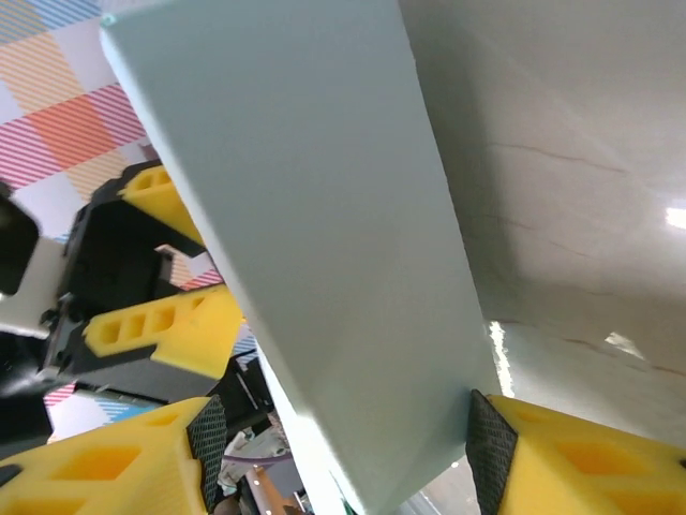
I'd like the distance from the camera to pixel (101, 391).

7.5 inches

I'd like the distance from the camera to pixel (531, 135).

2.8 inches

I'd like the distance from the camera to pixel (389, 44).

2.7 inches

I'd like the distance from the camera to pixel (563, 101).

2.5 inches

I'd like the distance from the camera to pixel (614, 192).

2.5 inches

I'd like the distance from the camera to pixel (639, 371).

3.0 inches

